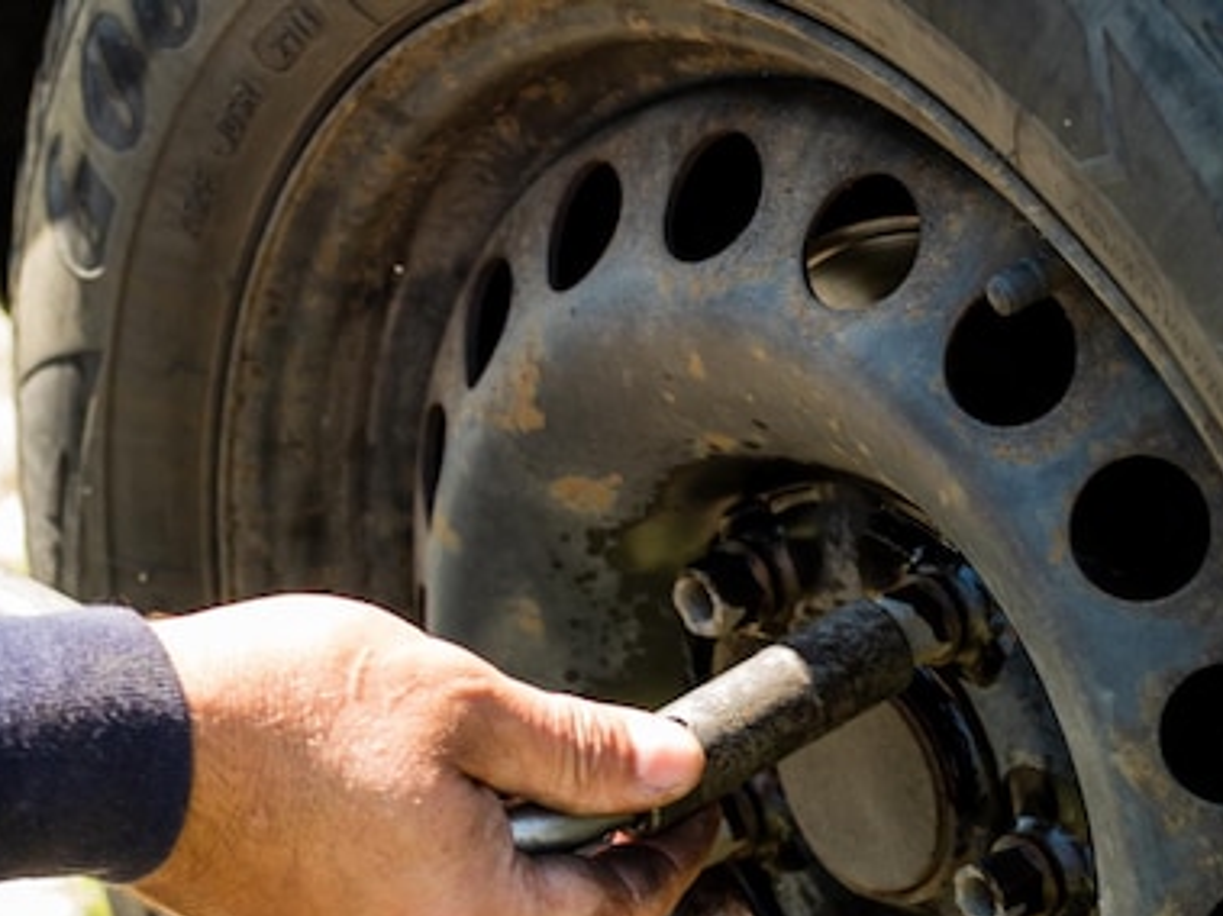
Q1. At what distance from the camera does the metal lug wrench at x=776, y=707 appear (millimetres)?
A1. I'd say 981 millimetres.

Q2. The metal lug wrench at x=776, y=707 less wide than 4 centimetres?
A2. yes

